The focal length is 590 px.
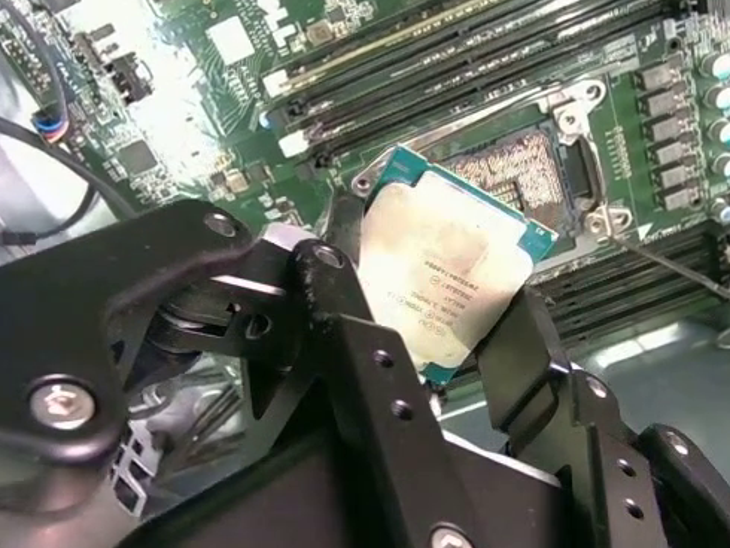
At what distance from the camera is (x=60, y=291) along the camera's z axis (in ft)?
0.247

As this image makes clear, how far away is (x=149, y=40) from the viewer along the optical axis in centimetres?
21.3

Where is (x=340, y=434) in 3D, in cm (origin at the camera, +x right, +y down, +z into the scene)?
(-0.3, 2.1, 7.7)

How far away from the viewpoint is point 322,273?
0.107m

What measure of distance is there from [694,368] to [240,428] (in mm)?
227

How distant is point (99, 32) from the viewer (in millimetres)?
210

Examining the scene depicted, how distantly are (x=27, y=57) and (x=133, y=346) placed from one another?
173mm

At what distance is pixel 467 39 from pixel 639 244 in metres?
0.117

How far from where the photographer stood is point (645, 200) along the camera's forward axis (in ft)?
0.799

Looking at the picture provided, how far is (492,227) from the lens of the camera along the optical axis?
139 mm

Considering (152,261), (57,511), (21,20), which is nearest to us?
(57,511)

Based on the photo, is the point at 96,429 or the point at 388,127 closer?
the point at 96,429

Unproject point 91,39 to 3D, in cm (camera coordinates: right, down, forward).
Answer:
(-9.5, -8.2, 21.2)

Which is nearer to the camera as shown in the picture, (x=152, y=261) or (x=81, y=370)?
(x=81, y=370)

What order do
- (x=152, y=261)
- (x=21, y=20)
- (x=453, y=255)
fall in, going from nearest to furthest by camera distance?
(x=152, y=261)
(x=453, y=255)
(x=21, y=20)

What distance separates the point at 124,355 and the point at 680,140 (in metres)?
0.222

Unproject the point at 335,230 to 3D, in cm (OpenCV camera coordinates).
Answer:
(-0.6, -1.0, 13.3)

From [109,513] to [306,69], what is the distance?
18.1cm

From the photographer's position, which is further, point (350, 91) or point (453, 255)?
point (350, 91)

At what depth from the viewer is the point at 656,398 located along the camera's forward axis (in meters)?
0.246

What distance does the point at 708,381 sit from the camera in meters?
0.242

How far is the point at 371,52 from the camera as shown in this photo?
214 millimetres
